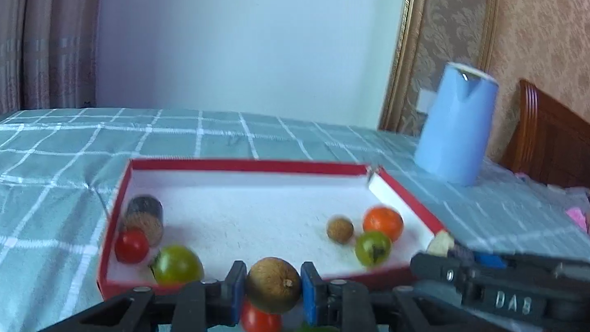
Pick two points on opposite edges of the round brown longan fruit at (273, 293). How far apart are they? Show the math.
Real size: about 2.7 cm
Opposite edges: (273, 257), (273, 314)
Size in the image = 314 - 257 = 57 px
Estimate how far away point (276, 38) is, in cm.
105.5
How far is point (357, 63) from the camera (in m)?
1.074
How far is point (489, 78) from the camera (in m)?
0.444
